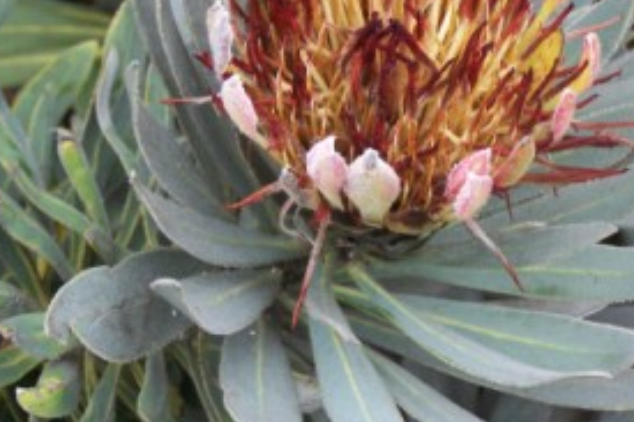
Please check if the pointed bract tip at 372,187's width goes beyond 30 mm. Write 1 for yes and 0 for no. 0
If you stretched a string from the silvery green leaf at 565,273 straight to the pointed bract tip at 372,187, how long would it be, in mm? 82 mm
